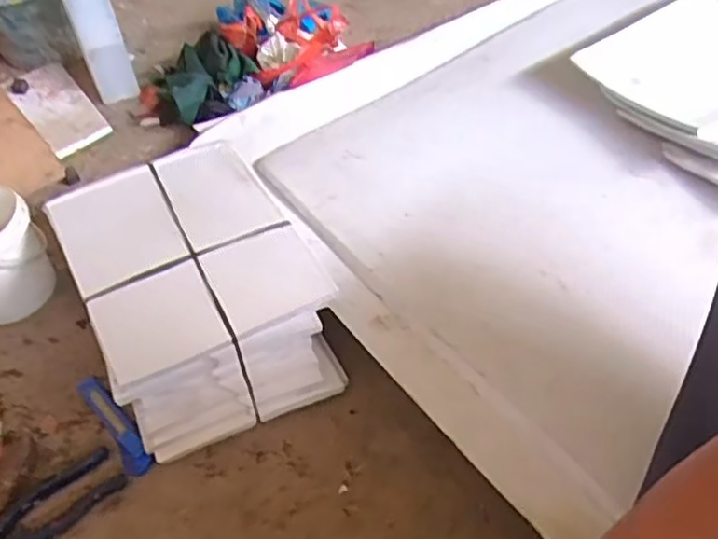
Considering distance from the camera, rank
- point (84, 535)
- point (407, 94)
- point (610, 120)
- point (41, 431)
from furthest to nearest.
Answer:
point (407, 94)
point (610, 120)
point (41, 431)
point (84, 535)

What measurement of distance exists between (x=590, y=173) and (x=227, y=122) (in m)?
0.49

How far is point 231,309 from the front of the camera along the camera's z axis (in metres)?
0.60

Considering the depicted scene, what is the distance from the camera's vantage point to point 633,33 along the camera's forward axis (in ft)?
2.89

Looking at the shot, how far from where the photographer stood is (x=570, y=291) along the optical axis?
691mm

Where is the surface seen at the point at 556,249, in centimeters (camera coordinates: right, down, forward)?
(22.3, -2.3, 72.9)

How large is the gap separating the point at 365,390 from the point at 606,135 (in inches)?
17.63

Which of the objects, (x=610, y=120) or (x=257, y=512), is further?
(x=610, y=120)

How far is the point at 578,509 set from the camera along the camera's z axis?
542 mm

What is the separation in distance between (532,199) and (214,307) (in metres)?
0.40

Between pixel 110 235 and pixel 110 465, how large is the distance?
9.40 inches

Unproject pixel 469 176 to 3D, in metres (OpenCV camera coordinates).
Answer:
(0.136, -0.114, 0.794)

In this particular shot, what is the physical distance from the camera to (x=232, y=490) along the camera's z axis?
622mm

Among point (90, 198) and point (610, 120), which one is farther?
point (610, 120)

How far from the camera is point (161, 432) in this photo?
625 mm

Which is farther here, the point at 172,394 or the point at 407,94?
the point at 407,94

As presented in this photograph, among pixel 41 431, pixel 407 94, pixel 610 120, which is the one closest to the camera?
pixel 41 431

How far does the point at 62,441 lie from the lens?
660mm

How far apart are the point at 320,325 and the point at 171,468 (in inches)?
7.95

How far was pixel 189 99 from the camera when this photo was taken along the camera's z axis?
892 millimetres

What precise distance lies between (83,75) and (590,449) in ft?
2.84

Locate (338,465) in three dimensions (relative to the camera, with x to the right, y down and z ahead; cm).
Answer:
(-2.1, 19.5, 64.1)

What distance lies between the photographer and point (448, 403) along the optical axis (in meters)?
0.60
